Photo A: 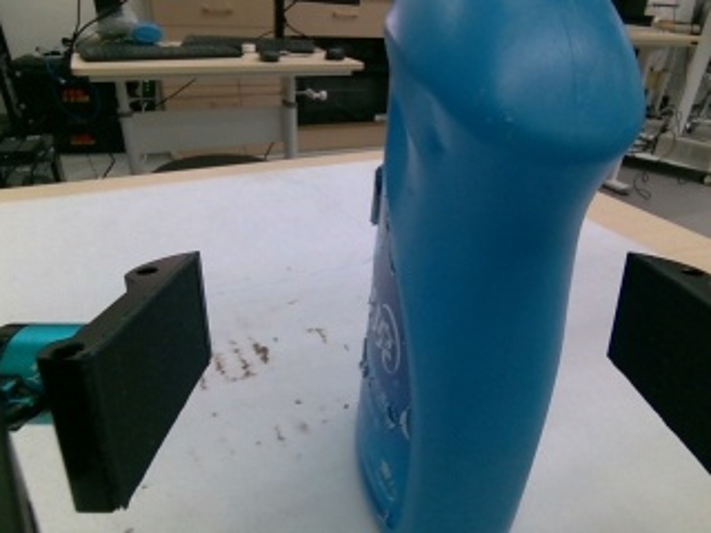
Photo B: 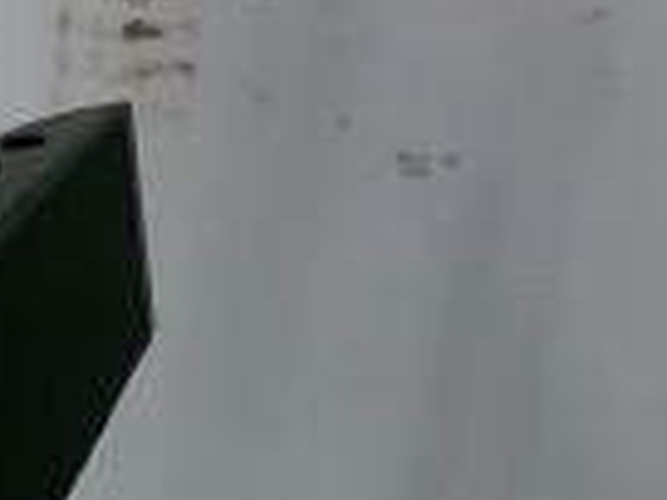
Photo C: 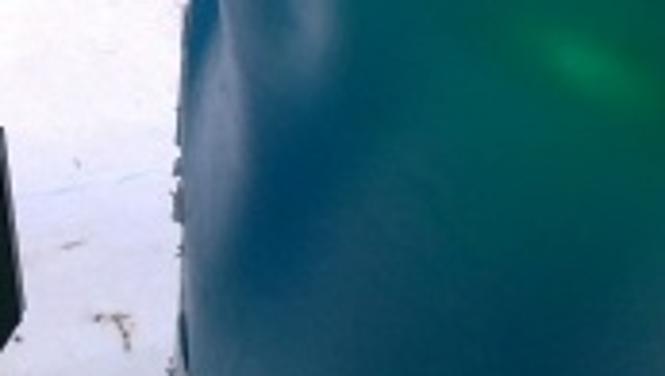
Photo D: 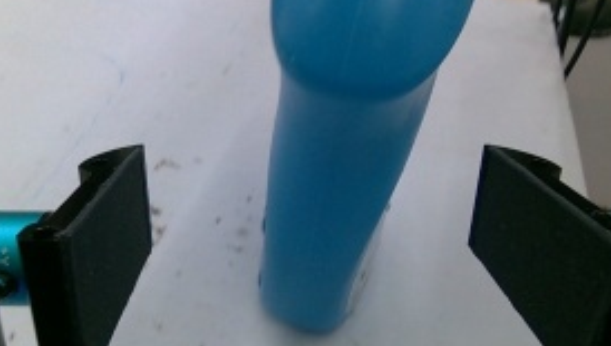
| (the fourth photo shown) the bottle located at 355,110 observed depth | 12.7 cm |
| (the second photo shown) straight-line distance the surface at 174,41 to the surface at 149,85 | 1.3 cm |
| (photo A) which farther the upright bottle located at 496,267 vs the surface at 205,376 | the surface at 205,376 |
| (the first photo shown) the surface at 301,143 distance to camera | 262.0 cm |
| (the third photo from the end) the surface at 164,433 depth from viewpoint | 29.8 cm |
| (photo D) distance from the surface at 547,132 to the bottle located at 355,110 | 24.9 cm |
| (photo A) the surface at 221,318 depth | 27.4 cm |
